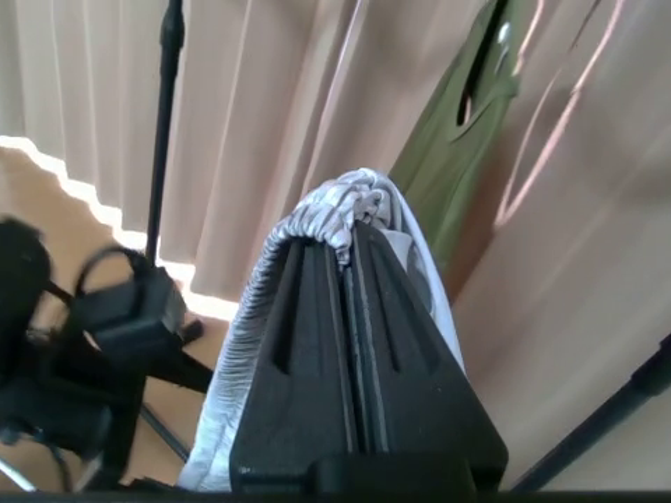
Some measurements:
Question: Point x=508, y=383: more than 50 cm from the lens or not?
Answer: Yes

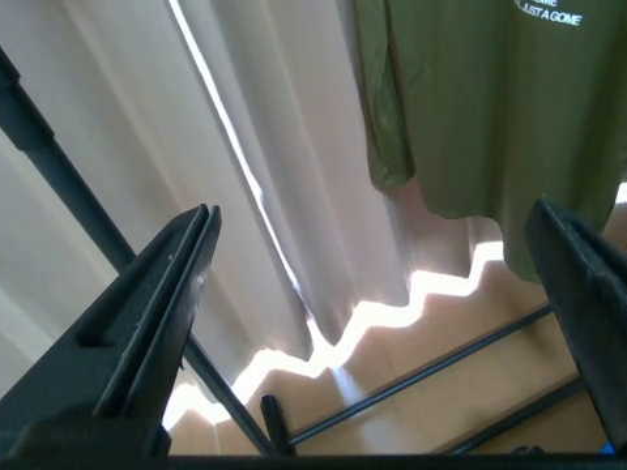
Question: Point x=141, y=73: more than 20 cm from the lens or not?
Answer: Yes

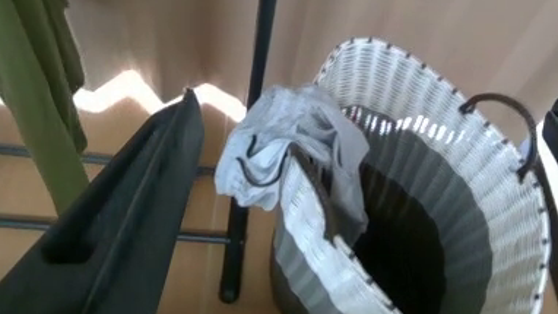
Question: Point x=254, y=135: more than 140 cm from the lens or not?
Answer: No

